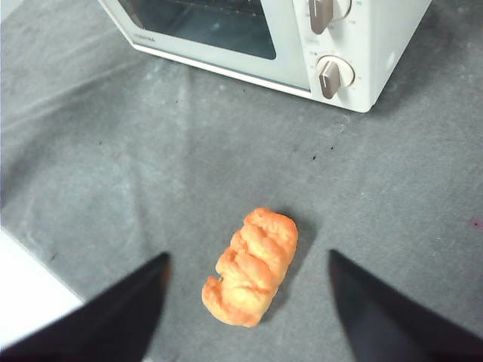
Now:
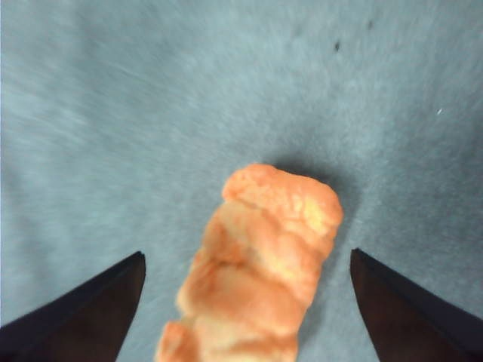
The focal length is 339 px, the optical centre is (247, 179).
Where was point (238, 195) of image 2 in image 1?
[250, 221]
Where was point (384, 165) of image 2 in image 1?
[331, 218]
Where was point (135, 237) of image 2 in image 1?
[199, 246]
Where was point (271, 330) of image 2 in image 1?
[255, 282]
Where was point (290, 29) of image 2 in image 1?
[292, 148]
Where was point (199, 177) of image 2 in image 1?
[235, 217]
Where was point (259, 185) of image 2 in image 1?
[259, 216]
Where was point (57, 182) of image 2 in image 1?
[164, 215]
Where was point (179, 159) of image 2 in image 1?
[227, 208]
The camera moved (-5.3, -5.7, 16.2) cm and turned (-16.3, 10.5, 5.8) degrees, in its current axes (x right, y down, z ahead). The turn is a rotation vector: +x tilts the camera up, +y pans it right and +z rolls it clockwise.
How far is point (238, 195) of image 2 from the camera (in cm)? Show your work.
Same point in image 1: (250, 221)
Lens distortion: small
Without the rotation = (250, 221) rotated by (16.3, -10.5, -5.8) degrees = (186, 126)
Parallax in y = 126 - 195 = -69 px
Pixels from centre = 126 - 179 = -53 px
Depth = (focal length × move down - pixels from centre × move ahead) / parallax = (339 × (-5.7) - (-53) × 16.2) / (-69) = (-1932.3 - (-858.6)) / (-69) = -1073.7 / (-69) = 15.6 cm
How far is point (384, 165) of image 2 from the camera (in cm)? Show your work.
Same point in image 1: (331, 218)
Lens distortion: small
Without the rotation = (331, 218) rotated by (16.3, -10.5, -5.8) degrees = (266, 116)
Parallax in x = 266 - 384 = -118 px
Pixels from centre = 266 - 247 = 19 px
Depth = (focal length × move right - pixels from centre × move ahead) / parallax = (339 × (-5.3) - 19 × 16.2) / (-118) = (-1796.7 - 307.8) / (-118) = -2104.5 / (-118) = 17.8 cm
